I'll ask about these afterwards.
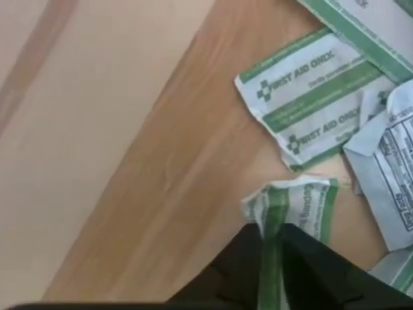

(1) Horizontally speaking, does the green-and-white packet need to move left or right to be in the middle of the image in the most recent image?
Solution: left
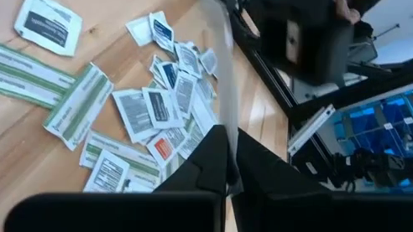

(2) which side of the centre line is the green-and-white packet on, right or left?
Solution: left
